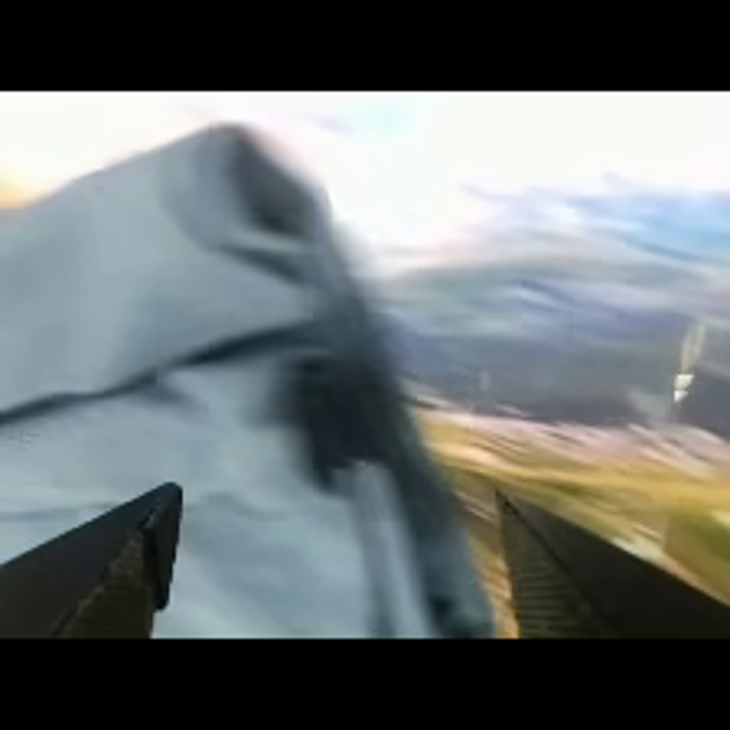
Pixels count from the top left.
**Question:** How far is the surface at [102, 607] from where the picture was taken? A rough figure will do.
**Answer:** About 15 cm.

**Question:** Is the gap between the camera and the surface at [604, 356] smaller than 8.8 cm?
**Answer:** No.

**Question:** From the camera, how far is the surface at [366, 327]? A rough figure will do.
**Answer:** About 21 cm.

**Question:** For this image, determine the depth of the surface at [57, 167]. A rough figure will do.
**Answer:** About 22 cm.

